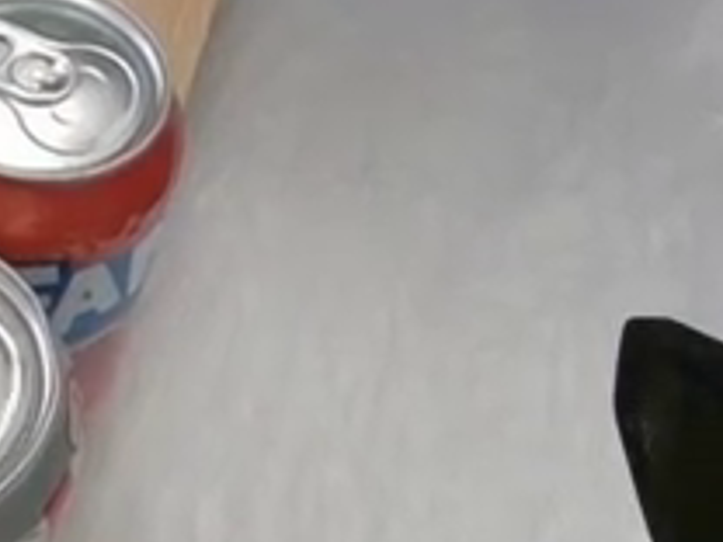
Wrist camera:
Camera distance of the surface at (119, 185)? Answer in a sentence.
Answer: The surface at (119, 185) appears at a camera distance of 21.9 cm.
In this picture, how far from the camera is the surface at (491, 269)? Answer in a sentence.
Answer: The camera is separated from the surface at (491, 269) by 46.0 cm.
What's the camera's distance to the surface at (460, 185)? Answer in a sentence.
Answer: The distance from the camera to the surface at (460, 185) is 47.9 cm.
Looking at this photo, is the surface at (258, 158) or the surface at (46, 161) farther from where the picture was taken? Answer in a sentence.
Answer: Of the pair the surface at (258, 158) and the surface at (46, 161), the one farther out is the surface at (258, 158).
